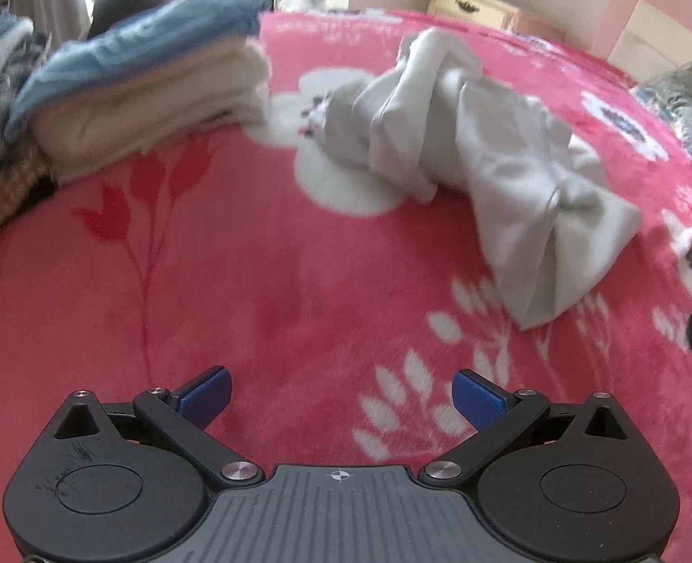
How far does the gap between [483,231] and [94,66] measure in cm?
29.3

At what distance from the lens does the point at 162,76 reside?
203 millimetres

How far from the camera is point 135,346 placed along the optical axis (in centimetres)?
15.5

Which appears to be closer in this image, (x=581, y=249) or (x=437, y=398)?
(x=437, y=398)

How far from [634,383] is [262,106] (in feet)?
1.200

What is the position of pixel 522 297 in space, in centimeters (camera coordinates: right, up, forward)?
(10.1, -0.8, 17.8)

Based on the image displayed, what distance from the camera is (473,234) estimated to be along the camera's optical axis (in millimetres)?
218

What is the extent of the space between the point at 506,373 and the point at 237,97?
0.290 m

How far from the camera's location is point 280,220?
21.4 centimetres

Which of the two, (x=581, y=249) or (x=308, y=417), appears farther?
(x=581, y=249)

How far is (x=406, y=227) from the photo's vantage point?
8.65 inches

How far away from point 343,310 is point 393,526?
0.138m

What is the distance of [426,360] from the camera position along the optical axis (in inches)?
6.61

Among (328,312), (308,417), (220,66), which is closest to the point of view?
(308,417)

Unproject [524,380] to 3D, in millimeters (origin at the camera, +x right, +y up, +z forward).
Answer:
(96, -53, 162)

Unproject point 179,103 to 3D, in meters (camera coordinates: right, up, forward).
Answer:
(-0.137, 0.147, 0.233)

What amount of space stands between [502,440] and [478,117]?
0.608ft

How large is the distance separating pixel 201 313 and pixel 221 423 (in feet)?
0.197

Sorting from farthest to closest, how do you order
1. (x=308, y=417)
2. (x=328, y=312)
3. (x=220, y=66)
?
(x=220, y=66) > (x=328, y=312) > (x=308, y=417)

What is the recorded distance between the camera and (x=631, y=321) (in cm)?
19.3

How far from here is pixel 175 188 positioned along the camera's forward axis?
226mm

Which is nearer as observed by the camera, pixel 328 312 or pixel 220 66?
pixel 328 312

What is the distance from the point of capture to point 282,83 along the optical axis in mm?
316
